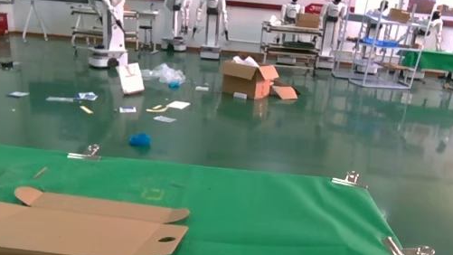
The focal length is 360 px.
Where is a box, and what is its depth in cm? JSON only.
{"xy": [251, 80], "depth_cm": 431.9}
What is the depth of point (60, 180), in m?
0.69
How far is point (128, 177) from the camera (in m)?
0.73
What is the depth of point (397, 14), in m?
5.93
